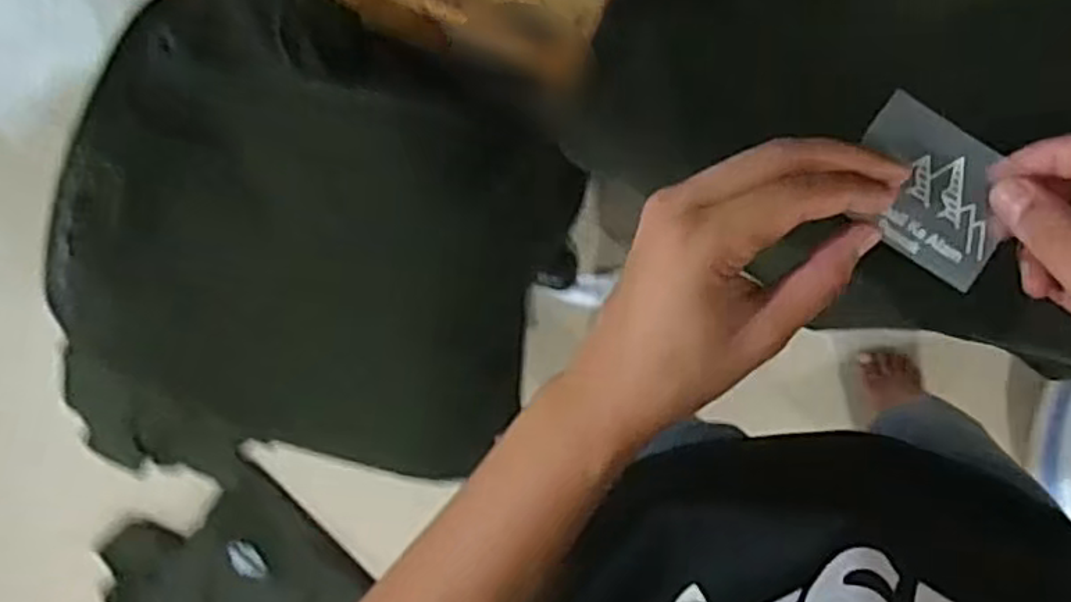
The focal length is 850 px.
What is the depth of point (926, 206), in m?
0.315
